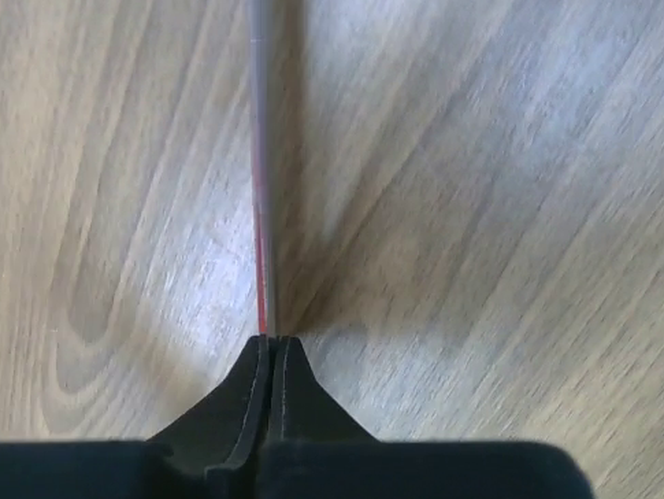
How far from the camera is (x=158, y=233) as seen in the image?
15.1 centimetres

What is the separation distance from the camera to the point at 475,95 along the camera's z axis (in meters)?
0.130

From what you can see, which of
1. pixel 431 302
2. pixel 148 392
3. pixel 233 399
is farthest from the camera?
pixel 148 392

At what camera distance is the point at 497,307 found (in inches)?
5.73

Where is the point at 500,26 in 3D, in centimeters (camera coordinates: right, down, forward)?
(3.7, -4.9, 12.5)

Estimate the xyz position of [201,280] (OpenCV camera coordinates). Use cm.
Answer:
(-3.8, 0.9, 15.4)

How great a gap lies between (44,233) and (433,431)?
131 millimetres

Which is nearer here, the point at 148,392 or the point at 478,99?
the point at 478,99

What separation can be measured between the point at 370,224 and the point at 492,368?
0.053 m

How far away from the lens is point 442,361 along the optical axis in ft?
0.501

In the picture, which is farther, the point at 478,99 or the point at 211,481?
the point at 478,99

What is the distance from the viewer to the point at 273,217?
14.5 cm

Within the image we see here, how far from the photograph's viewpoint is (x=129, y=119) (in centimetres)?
14.2

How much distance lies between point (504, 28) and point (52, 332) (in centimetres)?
15.6

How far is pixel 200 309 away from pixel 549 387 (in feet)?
0.335

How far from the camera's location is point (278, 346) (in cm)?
13.4

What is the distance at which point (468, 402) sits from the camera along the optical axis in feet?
0.511

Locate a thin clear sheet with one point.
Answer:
(260, 154)
